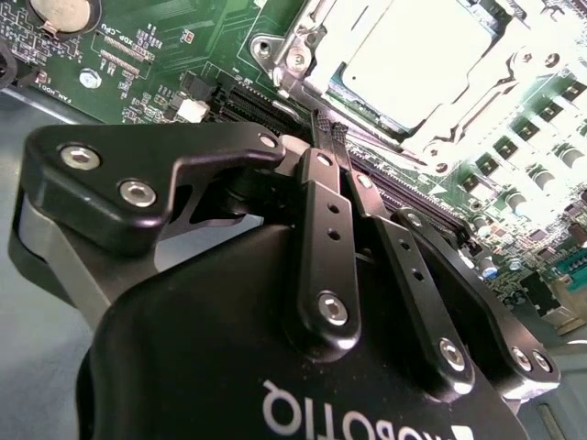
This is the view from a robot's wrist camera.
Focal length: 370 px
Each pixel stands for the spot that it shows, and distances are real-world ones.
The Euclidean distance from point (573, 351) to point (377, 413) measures 17.3 centimeters.
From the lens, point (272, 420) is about 5.7 centimeters away.
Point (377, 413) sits 6.6 centimeters from the camera.
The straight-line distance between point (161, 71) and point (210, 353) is 11.9 centimeters.
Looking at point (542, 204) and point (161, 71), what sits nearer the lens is point (161, 71).
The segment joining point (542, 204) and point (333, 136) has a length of 11.7 centimeters.
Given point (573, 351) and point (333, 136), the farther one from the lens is point (573, 351).
